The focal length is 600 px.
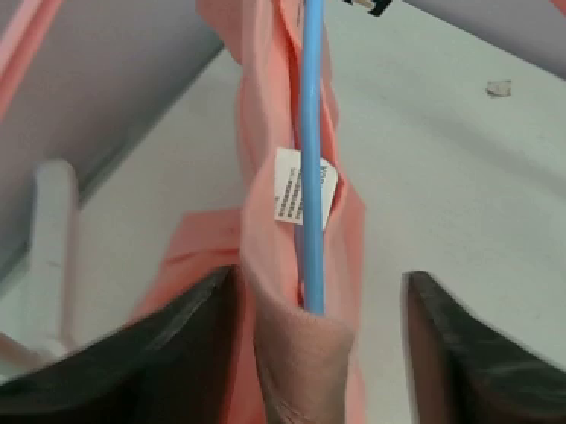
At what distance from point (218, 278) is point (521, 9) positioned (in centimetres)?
57.0

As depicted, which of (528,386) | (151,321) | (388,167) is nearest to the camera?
(528,386)

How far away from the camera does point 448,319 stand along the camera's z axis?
104mm

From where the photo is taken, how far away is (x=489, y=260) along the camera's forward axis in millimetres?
525

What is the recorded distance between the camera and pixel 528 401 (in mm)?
65

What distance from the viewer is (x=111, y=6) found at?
0.515m

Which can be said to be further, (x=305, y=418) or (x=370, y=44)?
(x=370, y=44)

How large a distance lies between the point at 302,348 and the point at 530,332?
437 millimetres

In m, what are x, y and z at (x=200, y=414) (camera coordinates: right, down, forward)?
(-0.015, 0.038, 0.115)

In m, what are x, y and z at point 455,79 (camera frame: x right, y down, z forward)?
(0.182, -0.139, 0.613)

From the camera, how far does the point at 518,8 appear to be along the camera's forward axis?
59.4cm

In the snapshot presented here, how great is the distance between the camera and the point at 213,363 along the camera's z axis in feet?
0.408

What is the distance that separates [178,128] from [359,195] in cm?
18.7

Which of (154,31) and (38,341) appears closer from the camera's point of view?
(38,341)

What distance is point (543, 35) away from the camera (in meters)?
0.601

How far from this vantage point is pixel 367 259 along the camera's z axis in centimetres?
52.9

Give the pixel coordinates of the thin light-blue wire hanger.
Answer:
(309, 73)

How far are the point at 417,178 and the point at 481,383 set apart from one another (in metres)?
0.501
